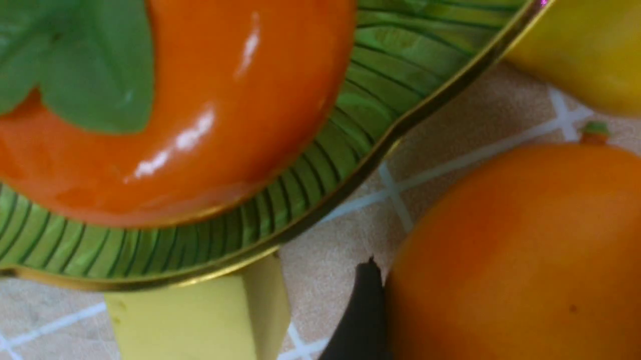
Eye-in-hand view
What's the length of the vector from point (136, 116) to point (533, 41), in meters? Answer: 0.086 m
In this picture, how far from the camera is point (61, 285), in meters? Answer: 0.104 m
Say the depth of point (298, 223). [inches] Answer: 3.8 in
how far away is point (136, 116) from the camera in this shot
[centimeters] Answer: 7.0 cm
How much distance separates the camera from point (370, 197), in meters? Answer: 0.137 m
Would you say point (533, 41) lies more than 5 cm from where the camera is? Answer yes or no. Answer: yes
